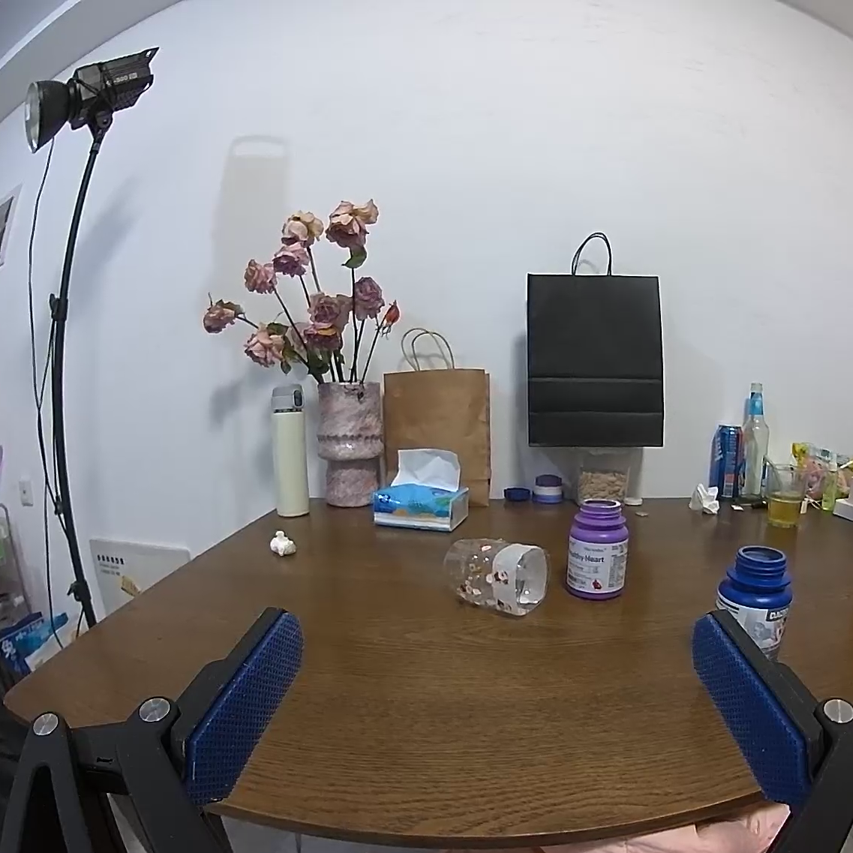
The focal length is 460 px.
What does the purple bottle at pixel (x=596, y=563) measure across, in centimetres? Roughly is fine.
Around 6 centimetres across.
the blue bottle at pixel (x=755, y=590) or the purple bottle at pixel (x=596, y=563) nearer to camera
The blue bottle is the nearer one.
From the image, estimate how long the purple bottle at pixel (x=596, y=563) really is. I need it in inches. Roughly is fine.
I'd guess 4 inches.
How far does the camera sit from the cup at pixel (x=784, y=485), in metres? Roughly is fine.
0.75 metres or so.
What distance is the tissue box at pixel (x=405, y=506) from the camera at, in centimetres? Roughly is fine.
Roughly 72 centimetres from the viewpoint.
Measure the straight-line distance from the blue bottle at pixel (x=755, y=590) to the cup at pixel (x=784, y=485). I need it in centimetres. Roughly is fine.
Somewhere around 58 centimetres.
